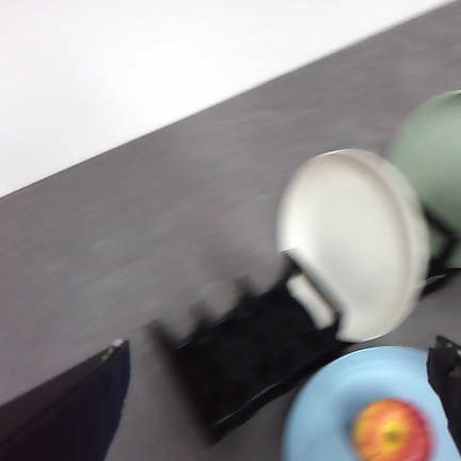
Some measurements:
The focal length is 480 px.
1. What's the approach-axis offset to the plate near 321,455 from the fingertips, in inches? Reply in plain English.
11 inches along the approach axis.
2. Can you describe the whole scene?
A black rack stands on a grey surface with a white plate upright in it and a green round item beside that. A light blue plate in front holds a red and yellow fruit that looks like an apple. The picture is a little blurry, and dark gripper parts show at the edges.
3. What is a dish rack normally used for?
Holding and drying dishes.
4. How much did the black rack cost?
I can't tell the rack's price from the photo.
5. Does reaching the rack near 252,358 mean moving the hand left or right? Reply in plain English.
Pretty sure it's left.
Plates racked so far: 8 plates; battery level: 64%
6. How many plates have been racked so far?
So far, 8 plates have been racked.
